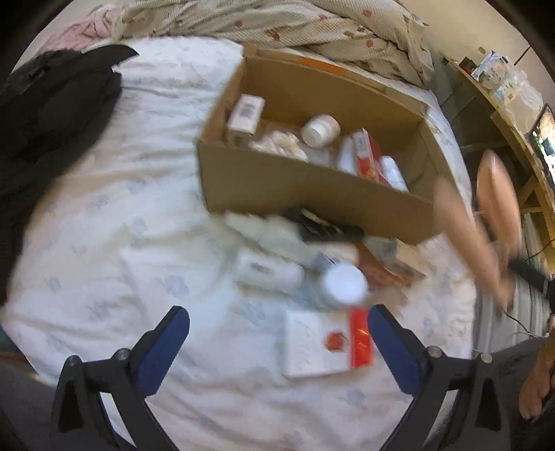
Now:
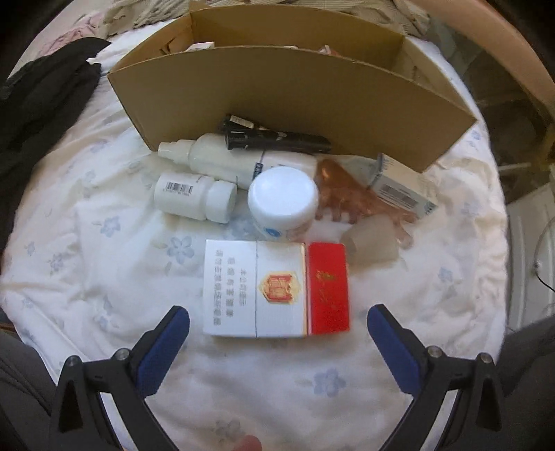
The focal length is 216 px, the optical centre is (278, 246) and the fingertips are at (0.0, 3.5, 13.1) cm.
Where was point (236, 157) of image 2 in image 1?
[306, 246]
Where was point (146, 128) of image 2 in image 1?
[213, 196]
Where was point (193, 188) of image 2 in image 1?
[275, 271]
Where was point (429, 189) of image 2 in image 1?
[423, 263]
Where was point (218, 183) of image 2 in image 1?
[290, 265]
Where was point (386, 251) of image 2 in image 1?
[392, 310]
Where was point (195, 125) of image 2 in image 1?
[261, 203]
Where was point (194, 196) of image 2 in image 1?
[273, 276]
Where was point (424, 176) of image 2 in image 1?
[418, 249]
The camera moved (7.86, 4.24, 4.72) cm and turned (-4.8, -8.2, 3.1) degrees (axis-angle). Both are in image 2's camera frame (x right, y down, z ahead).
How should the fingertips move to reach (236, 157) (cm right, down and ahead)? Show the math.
In image 1: (306, 246)
Lens distortion: small
With the camera's turn undone = (306, 246) rotated by (4.8, 8.2, -3.1) degrees = (338, 225)
Parallax in x = 338 - 236 = 102 px
Pixels from centre = 338 - 278 = 60 px
Depth = (focal length · move right - pixels from centre · move ahead) / parallax = (216 · 7.86 - 60 · 4.72) / 102 = (1697.76 - 283.2) / 102 = 1414.56 / 102 = 13.9 cm
Right of the camera ≈ -2.9 cm
Down from the camera ≈ -6.2 cm
From the fingertips = (right, down, depth) - fingertips = (-2.9, -6.2, 13.9) - (0.0, 3.5, 13.1) = (-2.9, -9.7, 0.8) cm
Between the fingers? no
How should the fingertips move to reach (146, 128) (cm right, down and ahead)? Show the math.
In image 1: (213, 196)
Lens distortion: too large to triangulate
Depth ≈ 13.9 cm
Right of the camera ≈ -11.3 cm
Down from the camera ≈ -10.2 cm
From the fingertips = (right, down, depth) - fingertips = (-11.3, -10.2, 13.9) - (0.0, 3.5, 13.1) = (-11.3, -13.7, 0.8) cm
Between the fingers? no
